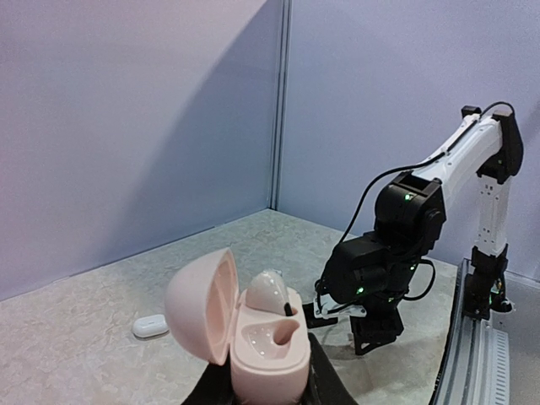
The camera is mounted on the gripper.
(1) If the gripper fingers can only open to 30 mm, is the earbud narrow enough to fit between them? Reply YES or NO.
Solution: YES
(2) Hey, the place where the earbud @ (267, 294) is: how would the pale pink charging case @ (211, 321) have to move to get there, in the camera's left/right, up/down and forward/back? Report lengths in mm. Roughly is fine.
Solution: right: 14 mm / up: 2 mm / forward: 16 mm
